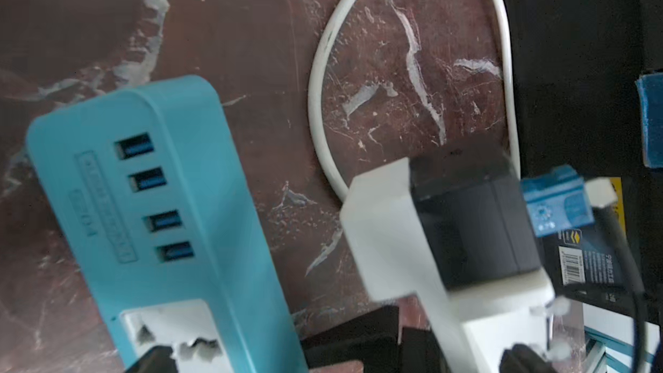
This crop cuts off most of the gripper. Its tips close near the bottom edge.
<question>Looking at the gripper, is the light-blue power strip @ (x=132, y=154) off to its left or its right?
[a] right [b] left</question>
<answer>b</answer>
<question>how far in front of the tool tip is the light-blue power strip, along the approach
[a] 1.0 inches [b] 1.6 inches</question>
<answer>a</answer>
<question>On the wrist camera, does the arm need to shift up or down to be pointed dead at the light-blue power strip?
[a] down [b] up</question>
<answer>b</answer>
